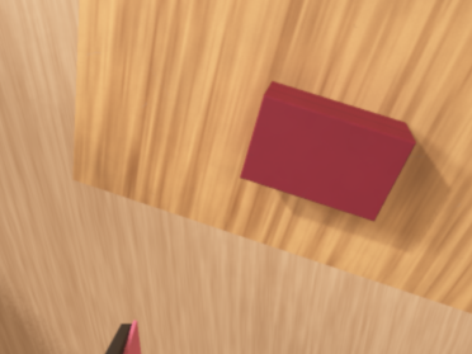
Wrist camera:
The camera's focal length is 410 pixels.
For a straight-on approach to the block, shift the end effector 1.1 in to the right and 0.8 in up.
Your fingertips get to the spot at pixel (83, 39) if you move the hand 4.6 in to the left, 2.9 in up and 7.6 in forward.
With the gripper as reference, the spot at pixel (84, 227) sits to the left.
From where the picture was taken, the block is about 8.8 in away.
